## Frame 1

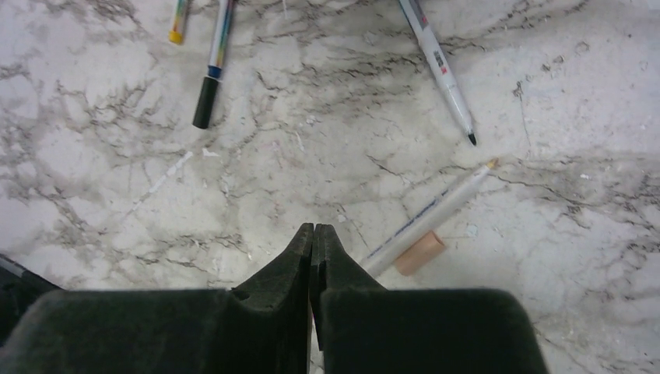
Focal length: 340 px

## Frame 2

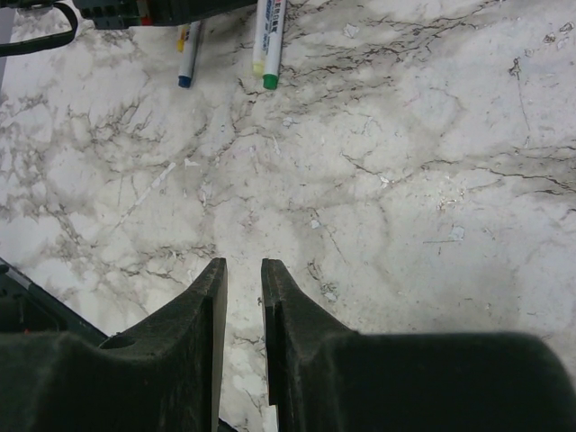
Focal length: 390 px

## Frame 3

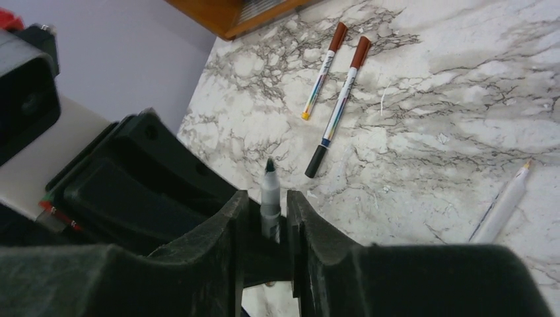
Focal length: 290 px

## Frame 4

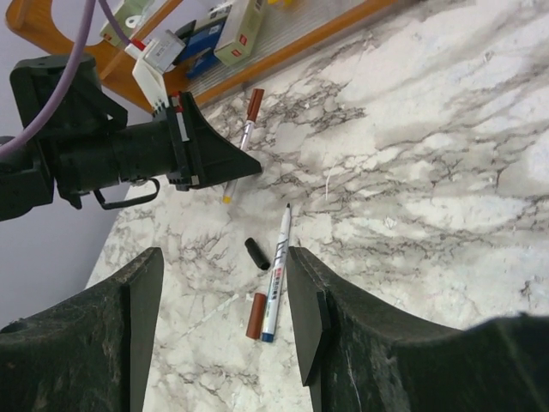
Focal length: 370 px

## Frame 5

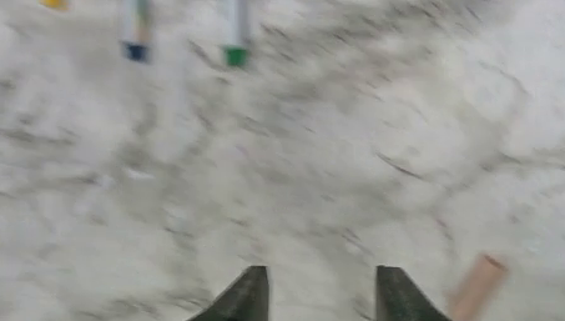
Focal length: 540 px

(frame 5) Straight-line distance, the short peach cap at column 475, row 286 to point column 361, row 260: fifty-five millimetres.
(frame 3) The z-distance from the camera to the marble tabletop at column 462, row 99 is two hundred fifty-eight millimetres.
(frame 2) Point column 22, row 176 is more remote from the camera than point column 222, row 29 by one hundred ninety-five millimetres.
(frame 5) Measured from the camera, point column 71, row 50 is three hundred twenty-eight millimetres away.
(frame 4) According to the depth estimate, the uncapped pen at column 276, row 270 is three hundred fifty millimetres from the camera.
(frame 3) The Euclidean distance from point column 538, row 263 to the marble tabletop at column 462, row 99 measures one hundred forty-two millimetres.
